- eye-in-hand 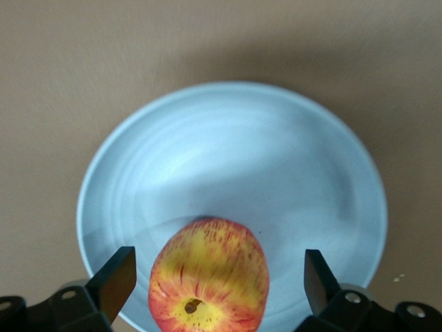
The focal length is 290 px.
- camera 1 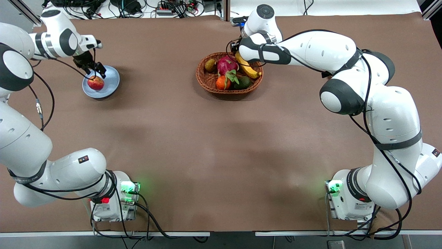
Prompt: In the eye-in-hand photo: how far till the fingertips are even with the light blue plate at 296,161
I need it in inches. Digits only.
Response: 1.4

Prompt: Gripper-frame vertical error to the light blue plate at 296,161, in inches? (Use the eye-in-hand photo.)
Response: 2.2 up

